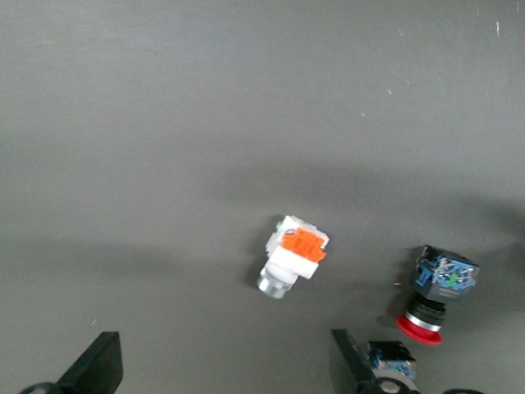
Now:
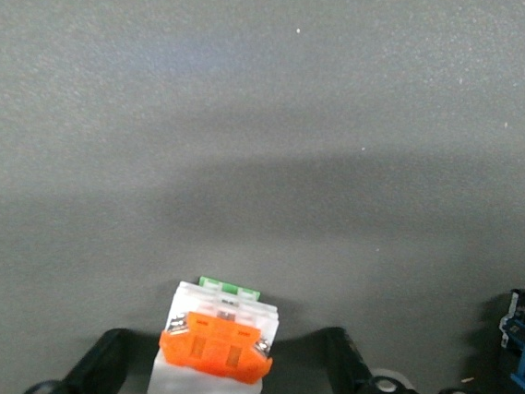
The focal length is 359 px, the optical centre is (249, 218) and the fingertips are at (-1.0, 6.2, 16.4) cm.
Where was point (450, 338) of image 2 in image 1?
[394, 262]
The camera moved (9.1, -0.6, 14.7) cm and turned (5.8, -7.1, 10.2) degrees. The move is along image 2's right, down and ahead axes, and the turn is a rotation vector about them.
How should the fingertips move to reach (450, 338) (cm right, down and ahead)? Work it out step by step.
Same point in image 1: (394, 262)
Lens distortion: small
Corrected for the turn = (394, 262) rotated by (-5.8, 7.1, -10.2) degrees = (461, 270)
Shift in y = 270 - 338 = -68 px
Pixels from centre = 270 - 218 = 52 px
Depth = (focal length · move down - pixels from centre · move ahead) / shift = (359 · (-0.6) - 52 · 14.7) / (-68) = (-215.4 - 764.4) / (-68) = -979.8 / (-68) = 14.4 cm
Right of the camera = (x - centre x) · depth / focal length = (450 - 249) · 14.4 / 359 = 8.1 cm
Down from the camera = (y - centre y) · depth / focal length = (338 - 218) · 14.4 / 359 = 4.8 cm
From the fingertips = (right, down, depth) - fingertips = (8.1, 4.8, 14.4) - (-1.0, 6.2, 16.4) = (9.1, -1.4, -2.0) cm
Would closing now pinch that exact spot? no
